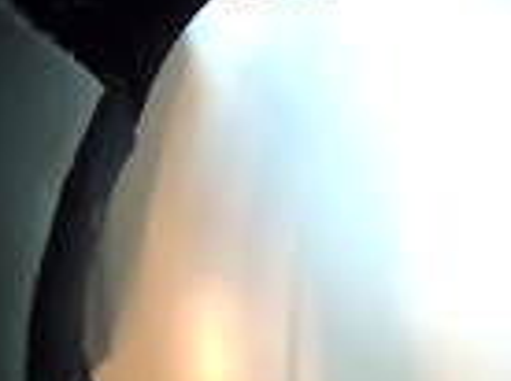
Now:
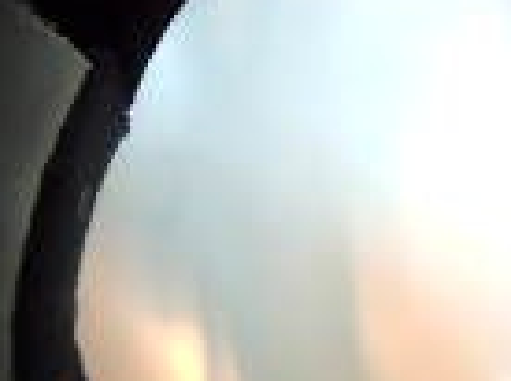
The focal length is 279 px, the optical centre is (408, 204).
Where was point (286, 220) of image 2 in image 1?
[415, 313]
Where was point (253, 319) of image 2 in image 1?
[386, 373]
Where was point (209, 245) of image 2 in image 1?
[365, 328]
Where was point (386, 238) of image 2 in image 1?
[472, 325]
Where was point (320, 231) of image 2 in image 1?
[433, 320]
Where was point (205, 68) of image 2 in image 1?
[361, 203]
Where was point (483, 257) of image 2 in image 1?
out of view
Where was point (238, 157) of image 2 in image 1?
[387, 272]
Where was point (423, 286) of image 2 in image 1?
[489, 355]
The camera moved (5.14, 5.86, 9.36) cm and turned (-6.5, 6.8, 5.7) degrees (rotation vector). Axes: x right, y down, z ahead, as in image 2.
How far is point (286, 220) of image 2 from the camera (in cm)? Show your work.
Same point in image 1: (415, 313)
Lens distortion: too large to triangulate
Estimated depth: about 14.4 cm
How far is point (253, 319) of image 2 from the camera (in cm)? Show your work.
Same point in image 1: (386, 373)
Lens distortion: too large to triangulate
Estimated depth: about 13.0 cm
